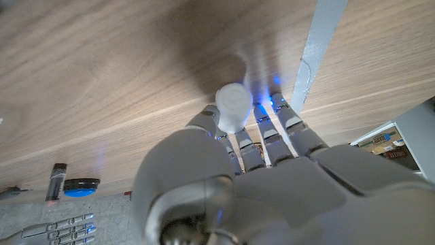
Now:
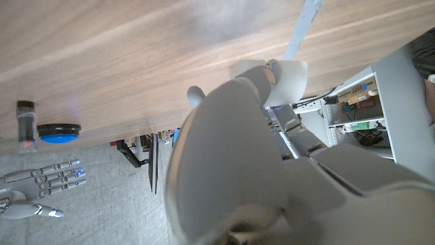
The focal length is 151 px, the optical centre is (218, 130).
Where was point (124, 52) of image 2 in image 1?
[144, 130]
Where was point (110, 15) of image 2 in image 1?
[136, 111]
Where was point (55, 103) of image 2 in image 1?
[83, 164]
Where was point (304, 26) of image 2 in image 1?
[299, 105]
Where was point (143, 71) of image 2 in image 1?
[159, 141]
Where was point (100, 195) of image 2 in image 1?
out of view
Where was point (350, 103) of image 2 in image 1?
[375, 153]
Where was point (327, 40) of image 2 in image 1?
[325, 112]
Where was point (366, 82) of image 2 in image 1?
[387, 131]
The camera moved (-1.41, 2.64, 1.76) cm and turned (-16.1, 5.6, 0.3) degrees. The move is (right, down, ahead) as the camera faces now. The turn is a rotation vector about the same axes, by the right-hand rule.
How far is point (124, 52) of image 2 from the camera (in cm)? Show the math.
Same point in image 1: (144, 130)
Lens distortion: small, but non-square pixels can throw off triangulation
Depth ≈ 17.5 cm
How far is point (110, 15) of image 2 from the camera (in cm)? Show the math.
Same point in image 1: (136, 111)
Lens distortion: small, but non-square pixels can throw off triangulation
Depth ≈ 12.9 cm
